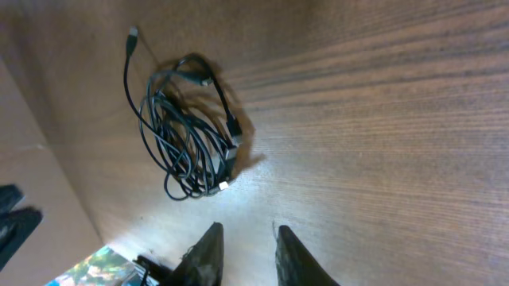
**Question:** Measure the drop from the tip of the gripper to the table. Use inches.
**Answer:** The tips are 4.3in up.

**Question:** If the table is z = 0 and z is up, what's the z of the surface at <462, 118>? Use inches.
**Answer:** Its height is 0.0in.

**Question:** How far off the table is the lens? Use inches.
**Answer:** The camera is at 6.4in.

